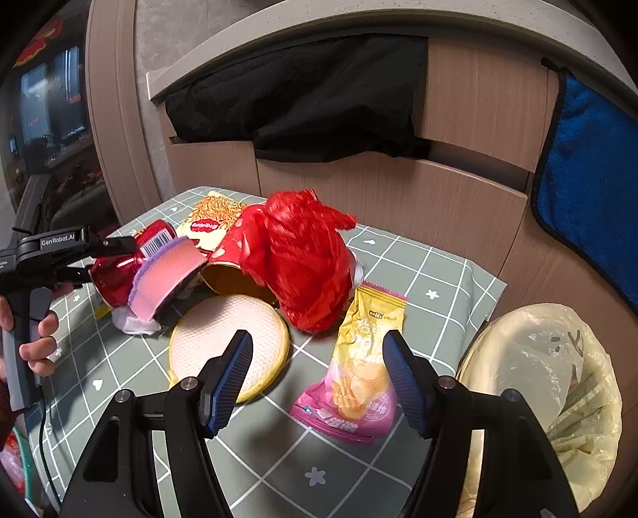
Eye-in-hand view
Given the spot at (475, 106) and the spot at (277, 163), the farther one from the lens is the spot at (277, 163).
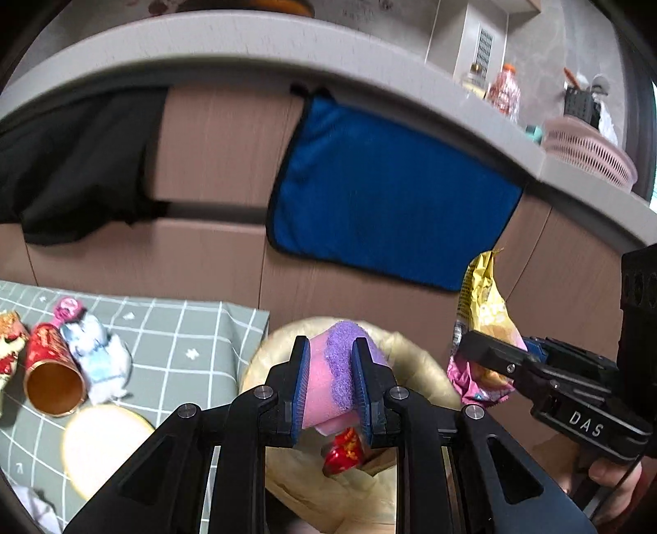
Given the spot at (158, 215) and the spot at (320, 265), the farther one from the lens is the spot at (320, 265).
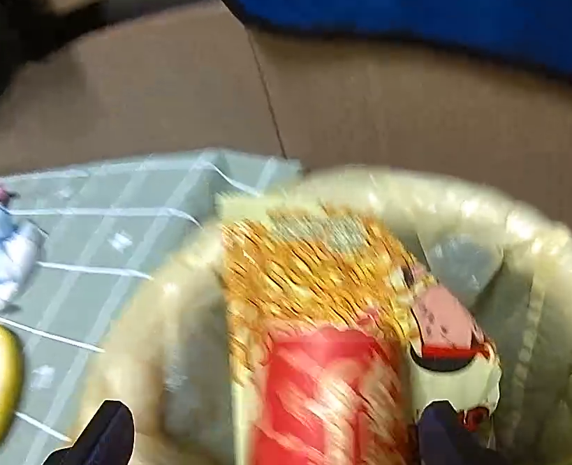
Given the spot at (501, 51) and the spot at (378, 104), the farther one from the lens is the spot at (378, 104).
